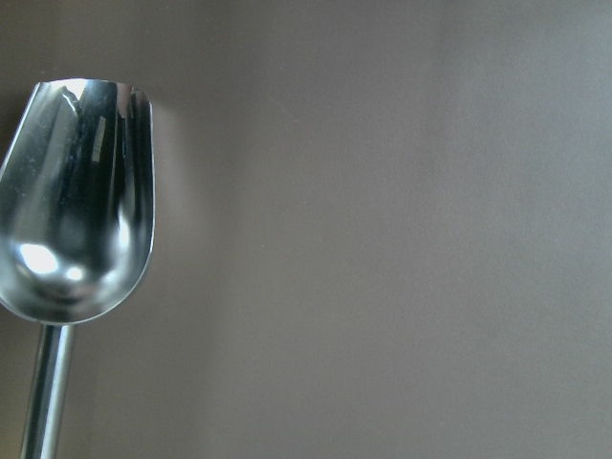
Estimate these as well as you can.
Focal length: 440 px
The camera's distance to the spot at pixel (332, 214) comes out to 296 mm.
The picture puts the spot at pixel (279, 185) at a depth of 293 mm.
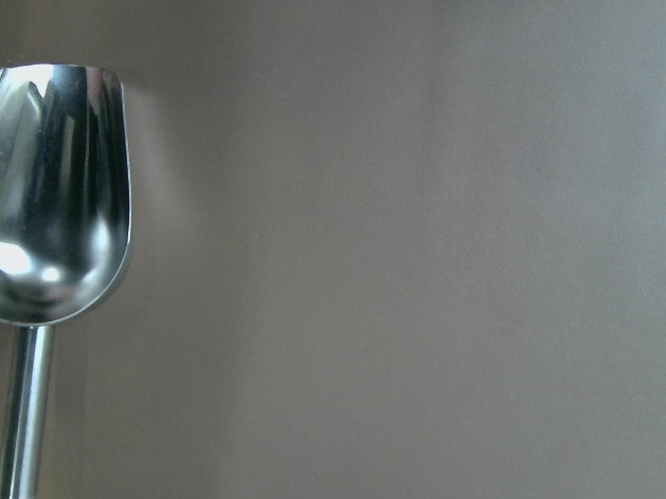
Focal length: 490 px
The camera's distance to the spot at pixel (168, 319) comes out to 306 mm.
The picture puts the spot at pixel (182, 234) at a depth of 301 mm.
